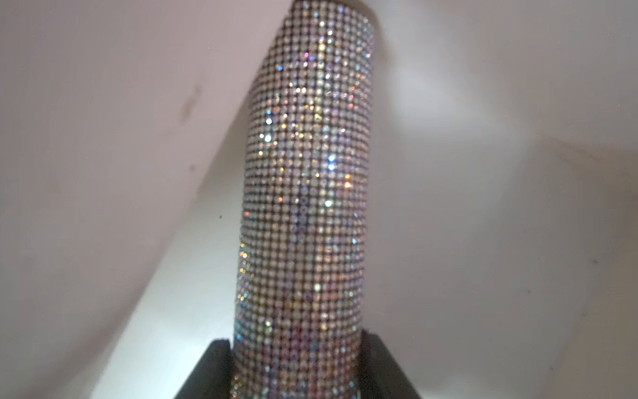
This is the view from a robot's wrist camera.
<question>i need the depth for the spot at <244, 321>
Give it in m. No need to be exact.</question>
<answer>0.09 m</answer>
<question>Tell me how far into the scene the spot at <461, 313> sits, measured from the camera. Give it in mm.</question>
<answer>127 mm</answer>
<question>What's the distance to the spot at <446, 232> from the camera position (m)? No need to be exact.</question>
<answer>0.13 m</answer>
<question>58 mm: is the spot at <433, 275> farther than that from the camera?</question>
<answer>yes</answer>
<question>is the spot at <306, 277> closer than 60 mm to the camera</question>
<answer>no</answer>
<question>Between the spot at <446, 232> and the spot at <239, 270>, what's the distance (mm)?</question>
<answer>81 mm</answer>
